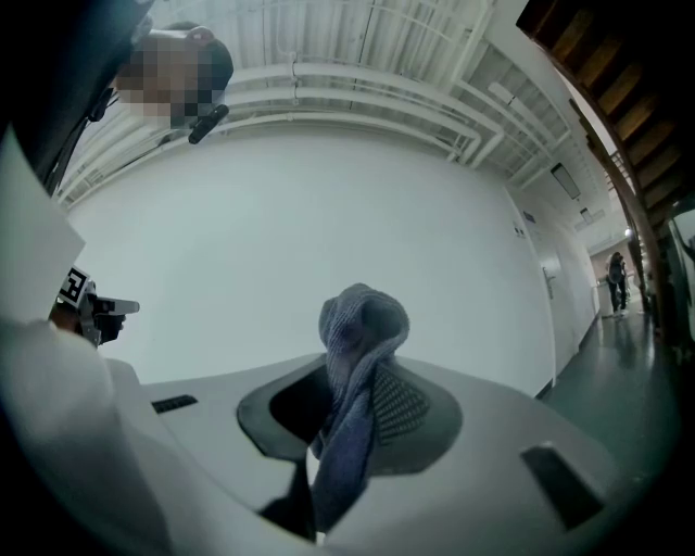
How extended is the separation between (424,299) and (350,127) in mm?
1435

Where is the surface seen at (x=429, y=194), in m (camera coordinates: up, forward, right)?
(0.526, 0.973, 0.525)

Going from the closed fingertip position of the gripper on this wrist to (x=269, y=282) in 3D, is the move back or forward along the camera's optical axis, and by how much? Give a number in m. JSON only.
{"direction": "forward", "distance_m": 0.527}

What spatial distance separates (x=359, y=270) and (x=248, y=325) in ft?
1.683

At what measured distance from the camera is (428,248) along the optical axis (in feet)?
2.697

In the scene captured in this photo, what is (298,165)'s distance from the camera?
2.872 ft

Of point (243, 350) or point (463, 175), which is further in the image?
point (463, 175)

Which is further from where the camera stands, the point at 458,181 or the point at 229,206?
the point at 458,181

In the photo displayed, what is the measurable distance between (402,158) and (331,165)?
0.576m

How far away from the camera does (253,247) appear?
67.0 centimetres

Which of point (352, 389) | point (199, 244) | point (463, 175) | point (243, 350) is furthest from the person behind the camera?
point (463, 175)

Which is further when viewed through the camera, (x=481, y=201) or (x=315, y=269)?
(x=481, y=201)

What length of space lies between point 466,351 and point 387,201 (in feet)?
2.980

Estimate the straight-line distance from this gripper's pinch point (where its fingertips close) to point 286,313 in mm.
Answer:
565

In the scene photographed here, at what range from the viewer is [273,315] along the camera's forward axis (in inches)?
23.31

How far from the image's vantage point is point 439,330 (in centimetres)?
68.5

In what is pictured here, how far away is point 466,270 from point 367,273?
59.8 centimetres

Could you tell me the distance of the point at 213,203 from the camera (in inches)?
27.87

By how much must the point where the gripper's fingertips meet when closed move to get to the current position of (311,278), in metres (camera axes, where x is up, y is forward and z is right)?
(0.032, 0.562, -0.158)

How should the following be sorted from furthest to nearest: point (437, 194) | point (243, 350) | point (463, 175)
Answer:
point (463, 175), point (437, 194), point (243, 350)

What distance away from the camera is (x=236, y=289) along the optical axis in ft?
1.963

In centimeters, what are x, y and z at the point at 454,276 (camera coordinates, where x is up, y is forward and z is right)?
(-1.6, 79.6, 55.7)

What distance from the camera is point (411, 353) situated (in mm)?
631

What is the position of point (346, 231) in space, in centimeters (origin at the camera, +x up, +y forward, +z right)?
(20.0, 77.1, -1.9)

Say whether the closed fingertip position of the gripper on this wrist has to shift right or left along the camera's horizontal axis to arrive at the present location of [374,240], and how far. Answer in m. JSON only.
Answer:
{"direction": "right", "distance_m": 0.119}

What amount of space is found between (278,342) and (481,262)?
46.84 inches

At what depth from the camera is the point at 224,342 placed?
0.521 meters
